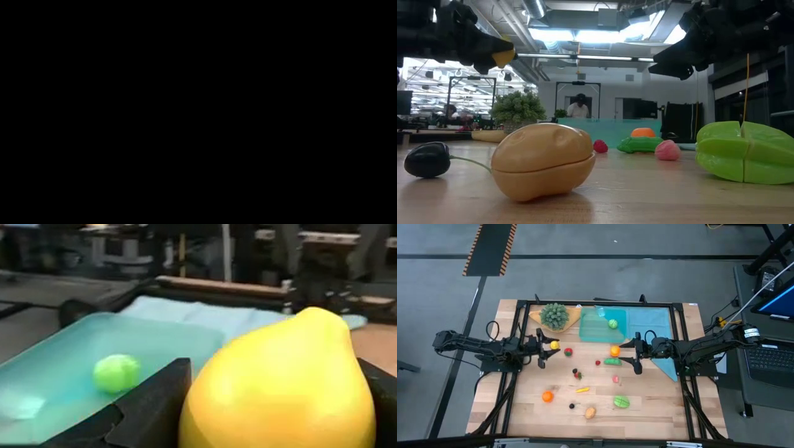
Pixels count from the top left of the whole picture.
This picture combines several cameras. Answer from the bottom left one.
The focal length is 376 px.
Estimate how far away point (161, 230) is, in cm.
114.5
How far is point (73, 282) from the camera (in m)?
3.68
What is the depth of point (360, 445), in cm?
7.3
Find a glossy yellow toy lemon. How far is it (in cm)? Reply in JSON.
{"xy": [278, 414], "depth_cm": 7.0}
